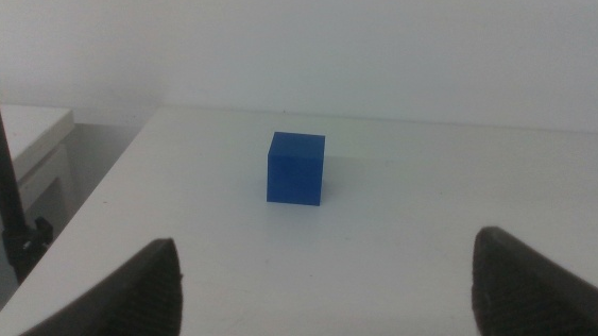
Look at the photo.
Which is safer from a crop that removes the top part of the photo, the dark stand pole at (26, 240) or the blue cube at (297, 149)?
The dark stand pole
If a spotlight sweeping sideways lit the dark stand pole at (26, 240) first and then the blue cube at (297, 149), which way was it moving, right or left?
Right
